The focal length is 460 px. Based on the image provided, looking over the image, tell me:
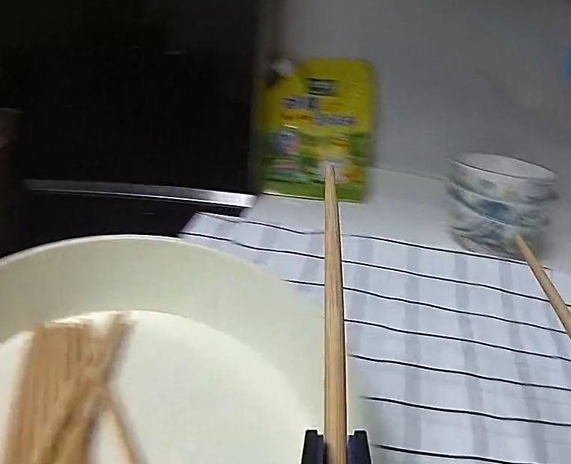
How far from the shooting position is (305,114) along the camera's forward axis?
54.1 cm

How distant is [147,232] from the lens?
48.4cm

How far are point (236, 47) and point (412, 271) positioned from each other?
0.30 metres

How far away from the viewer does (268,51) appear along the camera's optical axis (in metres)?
0.49

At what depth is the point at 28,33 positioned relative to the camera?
0.50 meters

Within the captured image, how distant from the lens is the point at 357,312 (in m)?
0.36

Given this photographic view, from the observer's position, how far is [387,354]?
32.2cm

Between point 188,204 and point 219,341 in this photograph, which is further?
point 188,204

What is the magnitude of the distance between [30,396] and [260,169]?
15.11 inches

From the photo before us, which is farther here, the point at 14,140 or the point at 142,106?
the point at 142,106

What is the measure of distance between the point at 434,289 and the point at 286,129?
0.879 ft

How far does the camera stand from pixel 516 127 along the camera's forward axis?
1.649 feet

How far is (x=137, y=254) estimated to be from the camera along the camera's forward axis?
11.92 inches

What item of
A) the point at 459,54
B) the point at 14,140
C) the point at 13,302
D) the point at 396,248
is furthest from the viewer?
the point at 459,54

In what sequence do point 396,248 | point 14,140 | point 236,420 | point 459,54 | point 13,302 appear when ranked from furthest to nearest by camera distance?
point 459,54, point 396,248, point 14,140, point 13,302, point 236,420

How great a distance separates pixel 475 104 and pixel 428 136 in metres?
0.07

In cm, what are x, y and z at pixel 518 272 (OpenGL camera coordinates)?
(22.8, -3.3, -40.8)

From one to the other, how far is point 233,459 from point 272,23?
0.45 metres

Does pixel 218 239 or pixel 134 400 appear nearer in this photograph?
pixel 134 400

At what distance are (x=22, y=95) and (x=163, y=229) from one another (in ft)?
1.01

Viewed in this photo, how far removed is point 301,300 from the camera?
248 mm

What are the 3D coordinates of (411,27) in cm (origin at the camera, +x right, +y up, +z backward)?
(13.8, 24.6, -48.7)

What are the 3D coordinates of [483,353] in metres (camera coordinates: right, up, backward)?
(0.156, -0.092, -0.327)
